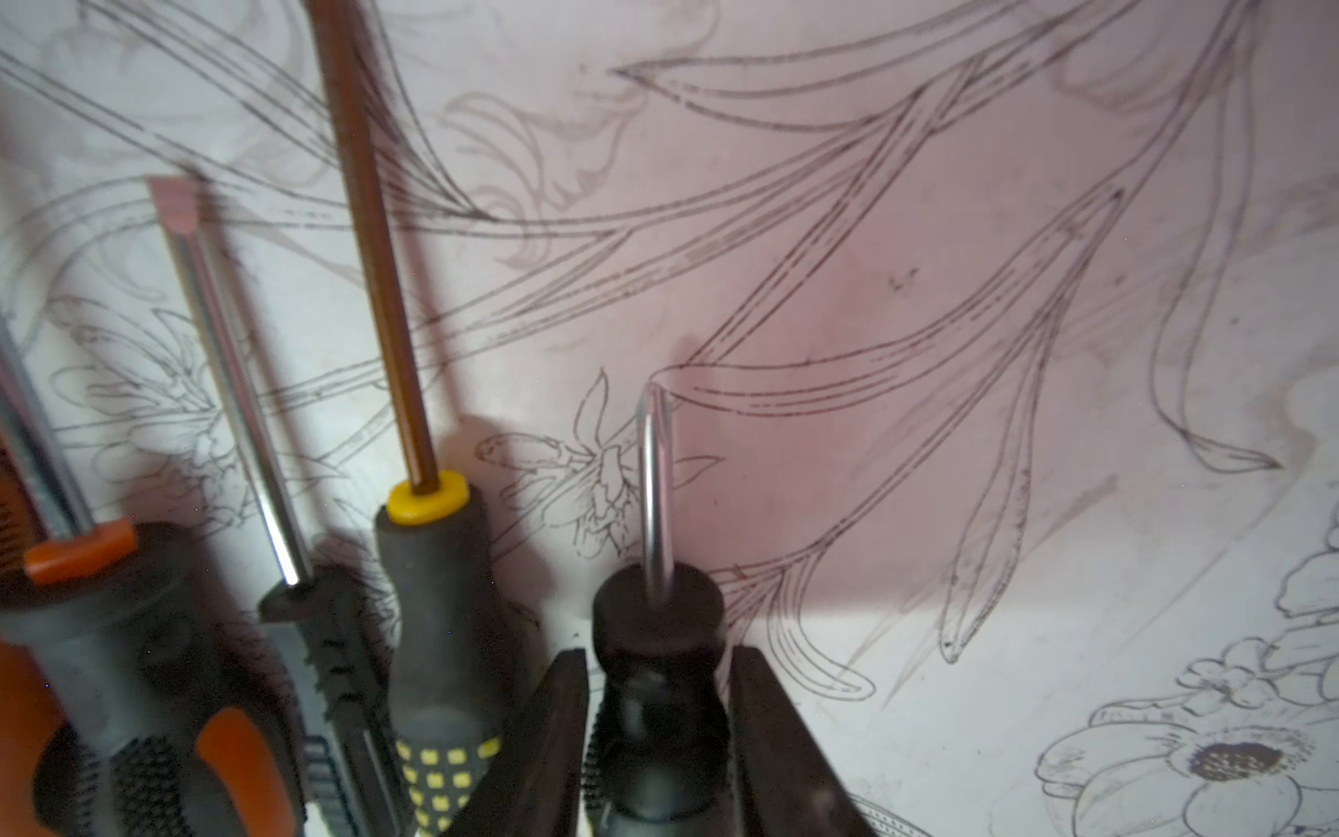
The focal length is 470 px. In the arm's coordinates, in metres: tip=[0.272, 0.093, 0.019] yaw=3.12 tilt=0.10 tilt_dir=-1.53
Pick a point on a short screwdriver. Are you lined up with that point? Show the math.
Short screwdriver: pixel (657, 608)
Where the gripper would land: (661, 679)
Gap right in the image: about 0.000 m
Gap up in the image: about 0.018 m
Image right, in the arm's axes = (cos(yaw), sin(yaw)) = (cos(3.12), sin(3.12)) = (-1.000, 0.022)
Image up, in the arm's axes = (-sin(yaw), cos(yaw)) = (-0.022, -1.000)
Move = gap right * image right + gap up * image up = 0.000 * (-1.000, 0.022) + 0.018 * (-0.022, -1.000) = (0.000, -0.018) m
New position = tip + move = (0.272, 0.093) + (0.000, -0.018) = (0.272, 0.075) m
Distance to move = sqrt(0.000^2 + (-0.018)^2) = 0.018 m
Lined up (within 0.02 m)? 0.018 < 0.02, so yes
